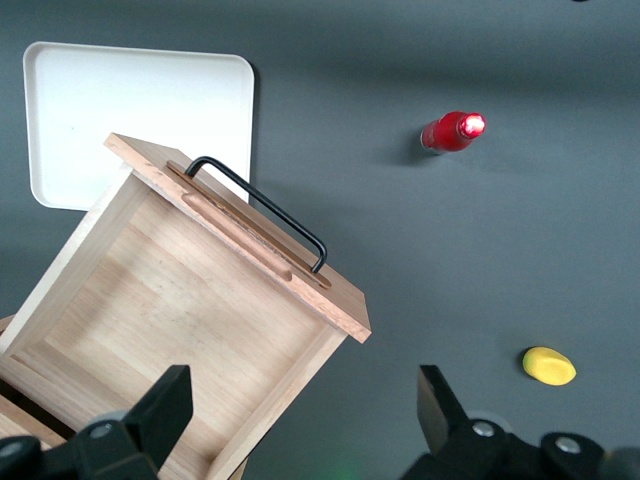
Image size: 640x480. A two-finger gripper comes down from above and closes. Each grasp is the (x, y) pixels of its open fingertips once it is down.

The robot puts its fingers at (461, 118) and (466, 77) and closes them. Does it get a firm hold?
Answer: No

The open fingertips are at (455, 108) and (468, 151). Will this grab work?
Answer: Yes

